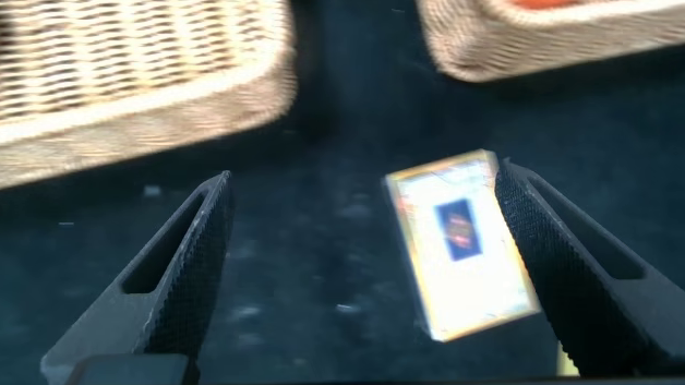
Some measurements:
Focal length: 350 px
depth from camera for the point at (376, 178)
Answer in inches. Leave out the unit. 8.4
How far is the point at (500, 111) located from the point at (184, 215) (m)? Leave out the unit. 0.202
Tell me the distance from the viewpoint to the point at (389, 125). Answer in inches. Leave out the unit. 8.5
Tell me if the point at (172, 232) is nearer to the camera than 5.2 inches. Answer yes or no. yes
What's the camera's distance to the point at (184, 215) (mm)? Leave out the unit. 93
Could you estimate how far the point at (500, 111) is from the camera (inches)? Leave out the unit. 8.8
